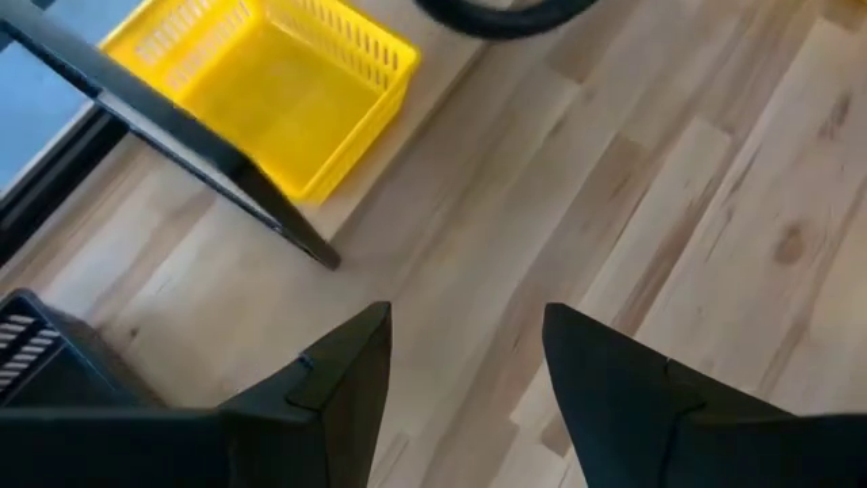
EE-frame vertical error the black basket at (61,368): Down by 0.114 meters.
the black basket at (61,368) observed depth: 0.282 meters.
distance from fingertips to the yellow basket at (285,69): 0.281 meters.
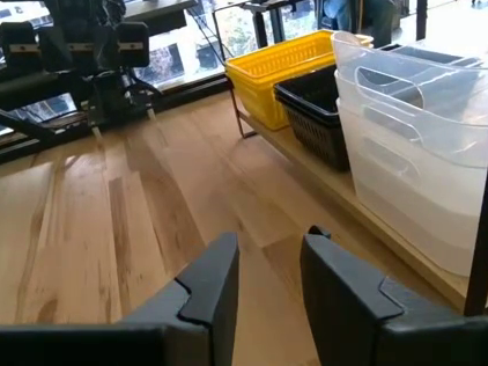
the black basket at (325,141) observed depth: 0.331 meters.
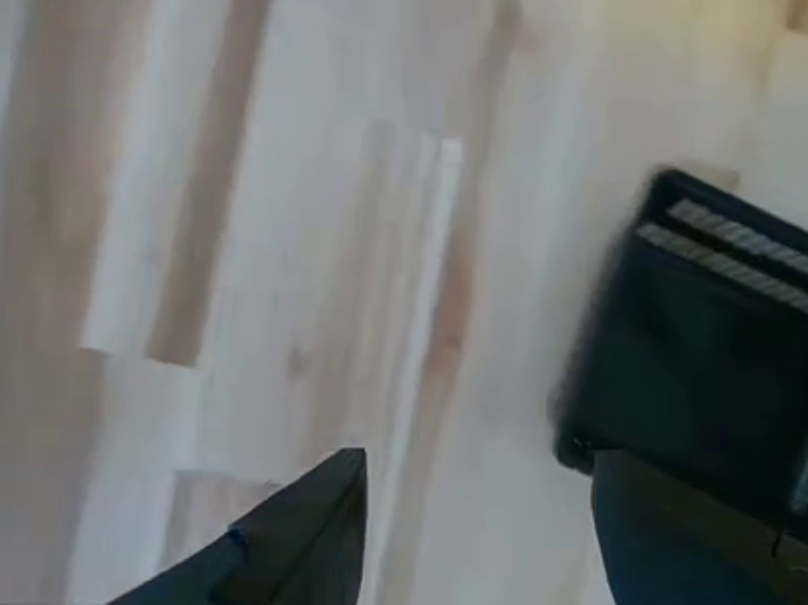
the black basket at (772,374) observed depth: 0.303 meters.
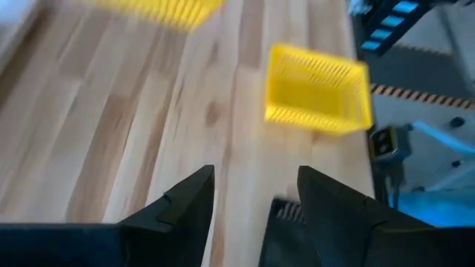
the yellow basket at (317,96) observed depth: 0.409 meters.
